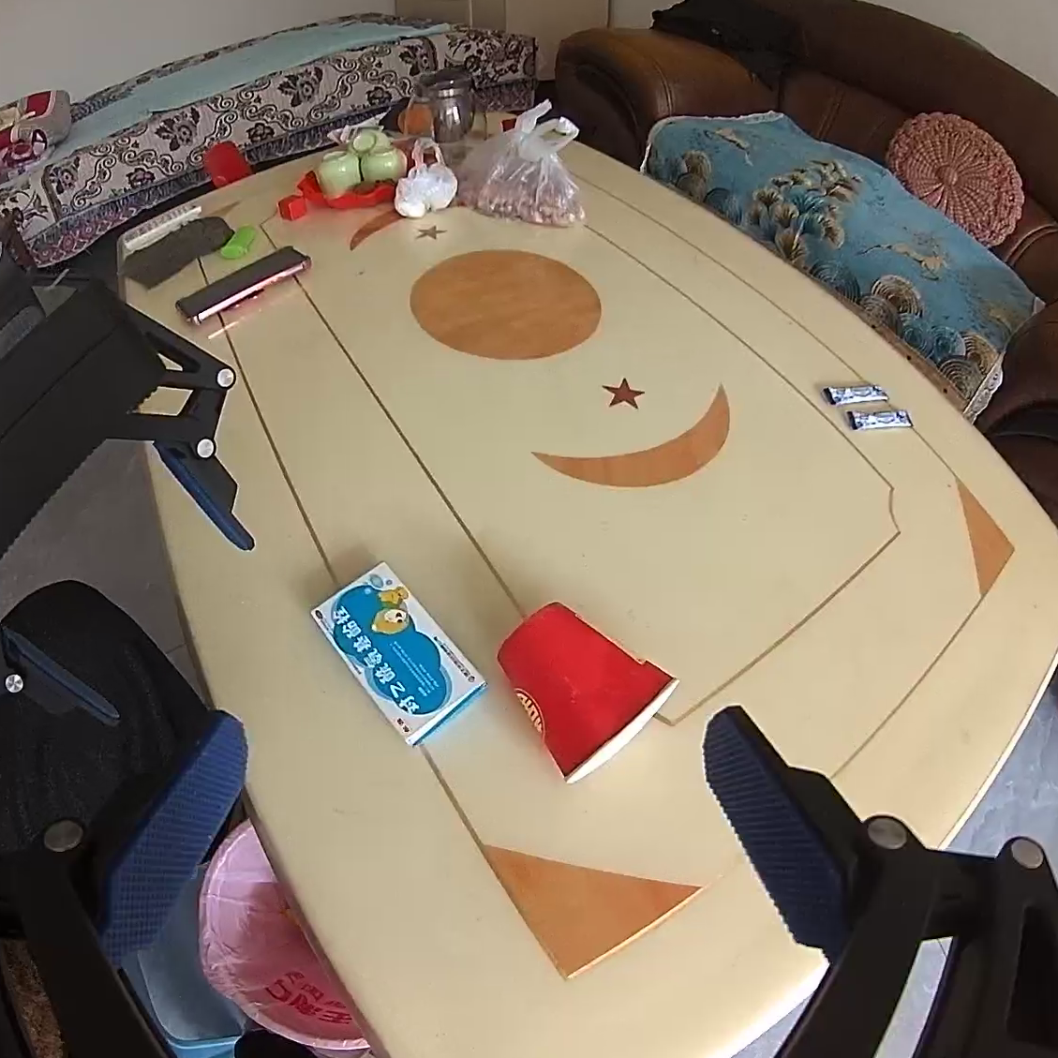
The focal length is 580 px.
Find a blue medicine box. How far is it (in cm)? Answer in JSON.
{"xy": [399, 651], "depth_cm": 35.1}
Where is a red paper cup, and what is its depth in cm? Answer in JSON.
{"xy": [580, 689], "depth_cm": 30.1}
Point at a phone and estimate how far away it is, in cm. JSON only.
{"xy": [243, 286], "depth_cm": 58.6}
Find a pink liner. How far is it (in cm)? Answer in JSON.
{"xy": [266, 942], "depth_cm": 51.1}
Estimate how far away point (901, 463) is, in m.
0.439
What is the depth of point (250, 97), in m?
1.257
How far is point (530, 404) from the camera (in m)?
0.482
